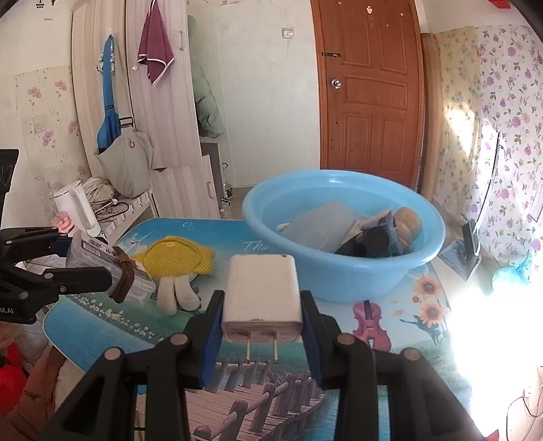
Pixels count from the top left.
As far as I can tell, the spot at (172, 189) is 43.5 in from the camera.
Ranking the spot at (265, 305) and the spot at (77, 202) by depth, the farther comes out as the spot at (77, 202).
As far as I can tell, the spot at (240, 291) is 4.1 in from the camera.
Measured from the camera, the spot at (295, 276) is 4.4 in away.
A string stretched from the spot at (172, 189) to the spot at (265, 305) would measure 45.3 in.
